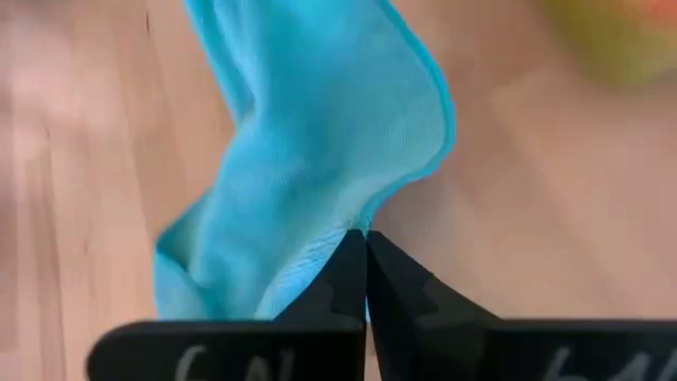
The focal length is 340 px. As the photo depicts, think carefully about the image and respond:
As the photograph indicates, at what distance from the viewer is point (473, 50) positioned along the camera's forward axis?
0.787 ft

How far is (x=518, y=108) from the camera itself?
221mm

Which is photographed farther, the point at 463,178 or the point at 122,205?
the point at 122,205

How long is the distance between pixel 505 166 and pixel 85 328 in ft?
1.124

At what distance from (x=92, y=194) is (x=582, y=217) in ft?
1.265

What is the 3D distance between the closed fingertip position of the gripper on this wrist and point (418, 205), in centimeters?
12.2

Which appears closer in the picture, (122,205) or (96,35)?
(122,205)

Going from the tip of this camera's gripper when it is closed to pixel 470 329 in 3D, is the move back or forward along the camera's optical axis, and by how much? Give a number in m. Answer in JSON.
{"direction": "back", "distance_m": 0.067}

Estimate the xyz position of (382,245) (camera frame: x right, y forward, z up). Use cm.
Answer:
(1.1, 9.0, -1.4)

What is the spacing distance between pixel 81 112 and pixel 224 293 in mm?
264

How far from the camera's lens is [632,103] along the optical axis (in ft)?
0.664

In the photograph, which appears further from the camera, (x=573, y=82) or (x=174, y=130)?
(x=174, y=130)

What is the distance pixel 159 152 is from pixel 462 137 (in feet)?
0.827

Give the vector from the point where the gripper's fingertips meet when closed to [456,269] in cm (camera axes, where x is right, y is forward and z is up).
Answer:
(6.0, 9.8, -3.0)

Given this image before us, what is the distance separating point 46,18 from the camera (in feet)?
1.333

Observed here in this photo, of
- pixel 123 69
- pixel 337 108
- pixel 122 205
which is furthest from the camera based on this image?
pixel 123 69

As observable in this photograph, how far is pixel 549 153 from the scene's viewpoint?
20.9cm

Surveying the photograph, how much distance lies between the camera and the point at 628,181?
19.3 cm

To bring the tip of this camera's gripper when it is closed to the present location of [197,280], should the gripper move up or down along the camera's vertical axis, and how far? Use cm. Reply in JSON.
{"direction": "down", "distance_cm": 4.5}

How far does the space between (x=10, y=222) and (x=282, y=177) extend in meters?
0.318

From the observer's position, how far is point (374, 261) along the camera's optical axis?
0.084 meters

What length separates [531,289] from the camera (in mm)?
193

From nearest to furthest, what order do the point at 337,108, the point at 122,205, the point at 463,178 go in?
the point at 337,108
the point at 463,178
the point at 122,205

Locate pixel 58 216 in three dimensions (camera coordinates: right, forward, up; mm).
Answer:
(-264, 317, -25)

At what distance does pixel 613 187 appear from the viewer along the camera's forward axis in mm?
194

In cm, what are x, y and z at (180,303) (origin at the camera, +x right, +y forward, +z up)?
(-11.0, 23.5, -7.8)

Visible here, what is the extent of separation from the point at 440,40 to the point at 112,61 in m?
0.326
